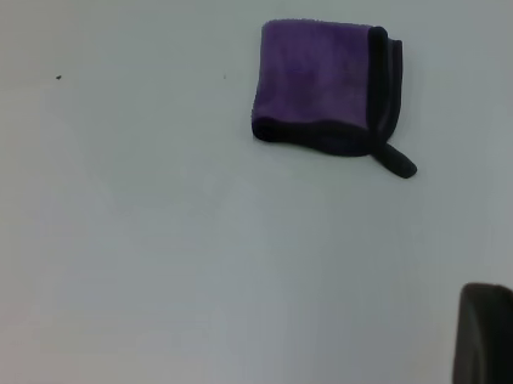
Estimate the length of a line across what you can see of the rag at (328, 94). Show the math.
True span ≈ 11.2 cm
Endpoints: (257, 86), (401, 103)
Span in the image = √((401 − 257)² + (103 − 86)²) = 145 px
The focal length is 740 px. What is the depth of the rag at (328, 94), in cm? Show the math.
Depth = focal length × true span / span in the image = 740 × 11.2 / 145 = 57.2 cm
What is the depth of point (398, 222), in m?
0.526
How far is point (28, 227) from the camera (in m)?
0.521
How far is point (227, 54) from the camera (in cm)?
60.7
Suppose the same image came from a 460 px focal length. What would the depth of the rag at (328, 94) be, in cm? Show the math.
Depth = focal length × true span / span in the image = 460 × 11.2 / 145 = 35.5 cm
